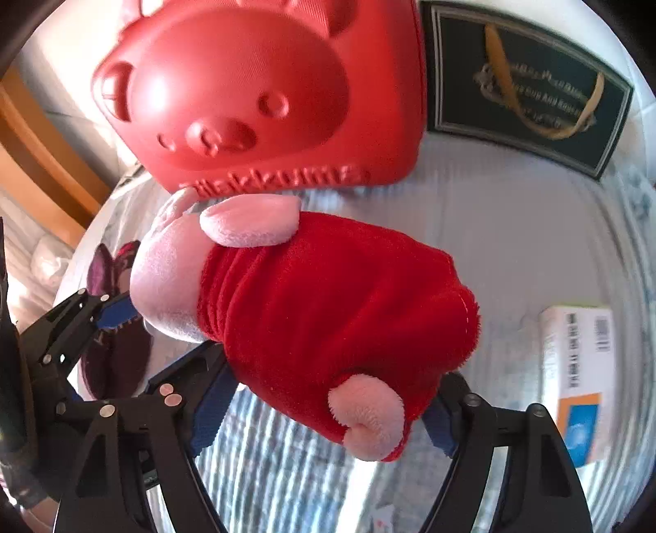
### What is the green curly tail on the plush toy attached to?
The tail is pink, not green, and it's attached to the toy's red body.

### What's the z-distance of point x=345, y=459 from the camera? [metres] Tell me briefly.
It's about 0.136 m away.

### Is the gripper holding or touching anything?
Its two black jaws are on either side of a plush toy with a red body, and seem to be touching or gripping it.

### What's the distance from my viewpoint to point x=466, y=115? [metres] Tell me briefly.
Somewhere near 0.210 m.

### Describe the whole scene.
A plush toy with a red body, pink ears and a curly pink tail sits between two black gripper jaws, above a surface covered in clear plastic. Behind it are a shiny red case with a raised animal face and a dark green item with a gold ribbon handle. A small white box with orange and blue on it is on the right, and a dark maroon object is on the left.

